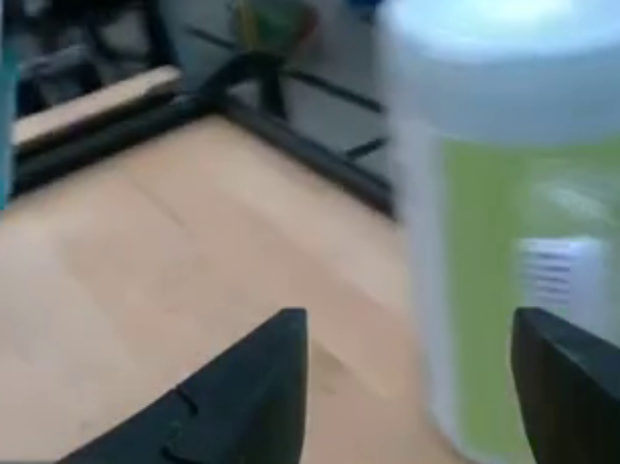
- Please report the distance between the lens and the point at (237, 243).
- 499 millimeters
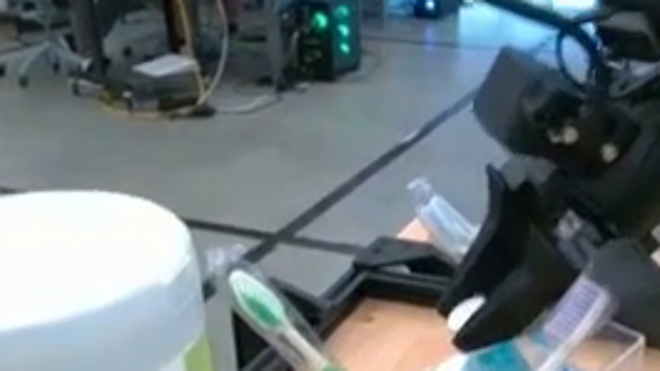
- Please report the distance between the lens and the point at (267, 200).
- 3169 millimeters
